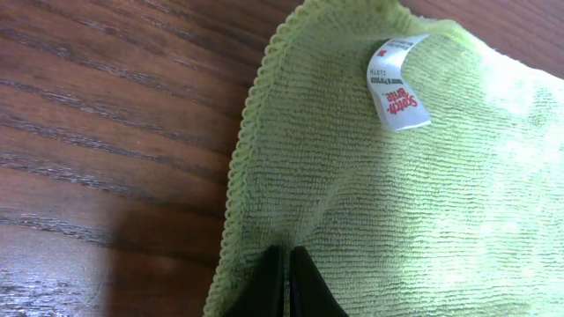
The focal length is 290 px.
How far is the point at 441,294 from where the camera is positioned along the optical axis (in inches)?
4.75

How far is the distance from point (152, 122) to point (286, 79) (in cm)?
4.6

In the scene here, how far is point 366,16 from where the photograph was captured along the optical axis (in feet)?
0.357

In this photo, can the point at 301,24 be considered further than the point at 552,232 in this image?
No

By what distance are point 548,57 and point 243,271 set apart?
205 mm

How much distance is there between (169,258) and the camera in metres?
0.088

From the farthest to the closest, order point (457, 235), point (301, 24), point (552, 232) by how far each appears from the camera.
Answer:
point (552, 232) → point (457, 235) → point (301, 24)

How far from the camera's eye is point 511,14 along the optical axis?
6.09 inches

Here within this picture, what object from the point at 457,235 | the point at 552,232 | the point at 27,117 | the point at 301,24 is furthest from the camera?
the point at 552,232

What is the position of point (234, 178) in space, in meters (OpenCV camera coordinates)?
(-0.016, 0.006, 0.091)

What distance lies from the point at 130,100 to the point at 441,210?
0.126 m

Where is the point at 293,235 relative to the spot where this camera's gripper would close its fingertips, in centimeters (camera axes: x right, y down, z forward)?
(0.4, -0.8, 0.1)

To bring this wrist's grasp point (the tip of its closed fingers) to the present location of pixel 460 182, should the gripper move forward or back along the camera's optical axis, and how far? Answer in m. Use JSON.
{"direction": "forward", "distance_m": 0.032}

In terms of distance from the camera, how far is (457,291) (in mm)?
125

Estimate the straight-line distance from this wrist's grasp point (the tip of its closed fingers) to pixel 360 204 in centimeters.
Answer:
3.6

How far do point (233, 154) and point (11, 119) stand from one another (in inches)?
2.37

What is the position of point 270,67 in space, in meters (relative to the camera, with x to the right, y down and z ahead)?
(-0.005, -0.031, 0.096)

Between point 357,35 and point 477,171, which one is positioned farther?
point 477,171

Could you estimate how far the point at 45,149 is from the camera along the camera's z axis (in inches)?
3.09

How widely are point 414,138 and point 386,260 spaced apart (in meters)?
0.050

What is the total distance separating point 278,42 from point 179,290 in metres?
0.086

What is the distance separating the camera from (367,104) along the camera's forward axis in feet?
0.358

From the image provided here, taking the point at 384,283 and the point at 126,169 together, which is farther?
the point at 384,283

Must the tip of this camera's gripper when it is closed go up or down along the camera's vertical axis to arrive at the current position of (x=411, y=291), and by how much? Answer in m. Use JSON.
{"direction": "down", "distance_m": 0.020}

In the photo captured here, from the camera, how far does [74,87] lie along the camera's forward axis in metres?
0.082

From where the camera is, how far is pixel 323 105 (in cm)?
10.3

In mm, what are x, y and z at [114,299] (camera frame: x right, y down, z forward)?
(-50, 41, 82)
